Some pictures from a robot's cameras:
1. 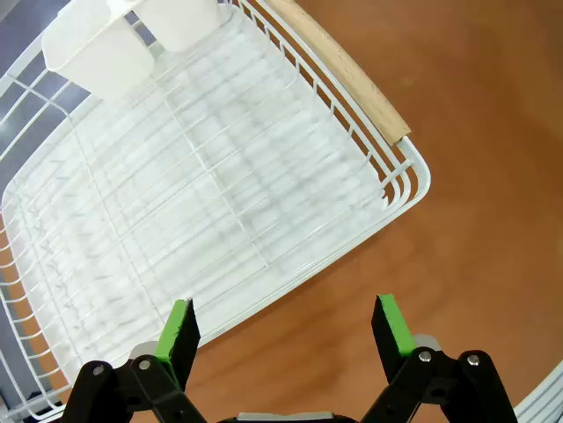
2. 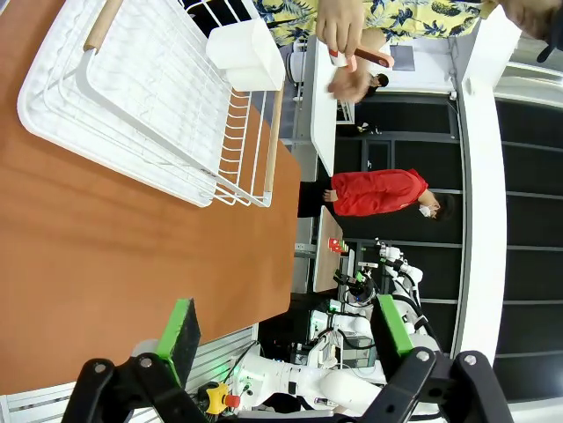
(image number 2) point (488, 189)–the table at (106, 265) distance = 5.123 metres
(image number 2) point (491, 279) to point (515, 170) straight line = 1.801 metres
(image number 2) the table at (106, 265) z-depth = 0.379 metres
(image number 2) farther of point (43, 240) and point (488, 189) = point (488, 189)
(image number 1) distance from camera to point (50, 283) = 0.322 metres
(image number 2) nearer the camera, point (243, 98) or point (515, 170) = point (243, 98)
